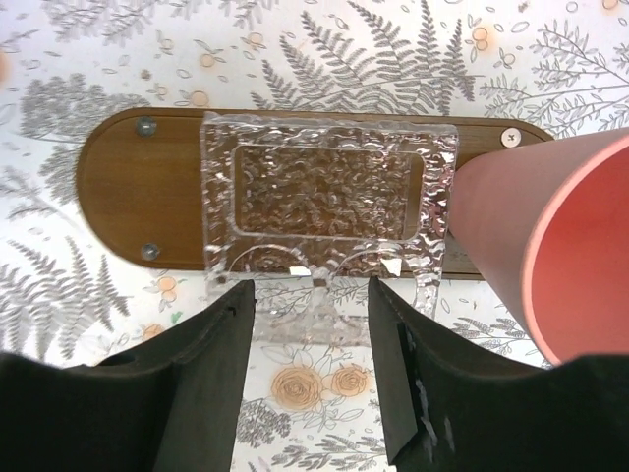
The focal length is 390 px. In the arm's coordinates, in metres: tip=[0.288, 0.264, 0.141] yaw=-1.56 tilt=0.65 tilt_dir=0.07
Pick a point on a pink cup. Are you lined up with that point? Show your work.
Pink cup: pixel (541, 210)
Going straight down, the gripper lands at: (313, 277)
Error right in the image: about 0.069 m
Error up in the image: about 0.035 m
Image right, in the arm's axes = (cos(yaw), sin(yaw)) = (cos(-1.56), sin(-1.56)) = (0.011, -1.000)
Image up, in the arm's axes = (-sin(yaw), cos(yaw)) = (1.000, 0.011)
Move = error right * image right + error up * image up = 0.069 * (0.011, -1.000) + 0.035 * (1.000, 0.011) = (0.036, -0.069) m
Goal = tip + move = (0.288, 0.264) + (0.036, -0.069) = (0.324, 0.195) m
Distance to move = sqrt(0.036^2 + (-0.069)^2) = 0.078 m
Lined up (within 0.02 m)? 0.078 >= 0.02, so no
